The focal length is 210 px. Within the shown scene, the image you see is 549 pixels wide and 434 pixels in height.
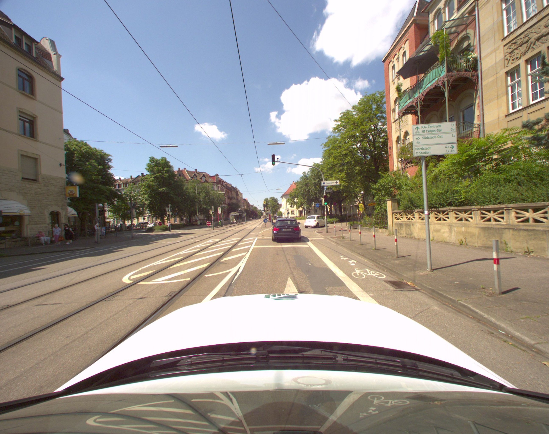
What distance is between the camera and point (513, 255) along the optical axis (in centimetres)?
556

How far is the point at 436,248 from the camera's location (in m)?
7.11

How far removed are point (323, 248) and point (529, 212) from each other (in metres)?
6.42

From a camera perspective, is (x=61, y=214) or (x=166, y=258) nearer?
(x=166, y=258)

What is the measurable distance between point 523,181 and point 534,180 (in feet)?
4.94

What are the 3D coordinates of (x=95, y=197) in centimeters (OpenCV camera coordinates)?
(-2260, -227, 2543)

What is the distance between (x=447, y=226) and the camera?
8.08 metres

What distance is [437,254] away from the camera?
21.0ft

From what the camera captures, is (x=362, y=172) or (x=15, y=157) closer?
(x=15, y=157)

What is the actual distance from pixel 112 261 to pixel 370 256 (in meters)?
9.74

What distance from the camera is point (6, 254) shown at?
39.5 ft

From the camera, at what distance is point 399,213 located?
11.1 metres

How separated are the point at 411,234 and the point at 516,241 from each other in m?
4.30

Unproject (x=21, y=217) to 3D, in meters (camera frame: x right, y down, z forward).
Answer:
(-20.00, 0.11, 16.01)

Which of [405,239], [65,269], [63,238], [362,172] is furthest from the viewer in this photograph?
[362,172]

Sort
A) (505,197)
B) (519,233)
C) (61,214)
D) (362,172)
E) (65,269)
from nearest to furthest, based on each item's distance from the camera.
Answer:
1. (519,233)
2. (505,197)
3. (65,269)
4. (61,214)
5. (362,172)

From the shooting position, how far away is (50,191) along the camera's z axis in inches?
711

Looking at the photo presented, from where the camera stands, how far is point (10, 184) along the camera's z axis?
15.3 metres

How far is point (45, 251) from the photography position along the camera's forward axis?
13238 mm

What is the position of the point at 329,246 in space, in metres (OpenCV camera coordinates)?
(2.44, 1.46, 9.79)

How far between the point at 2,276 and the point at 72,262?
2.04 meters

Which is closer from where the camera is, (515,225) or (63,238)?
(515,225)

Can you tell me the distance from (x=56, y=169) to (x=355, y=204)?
2592 inches
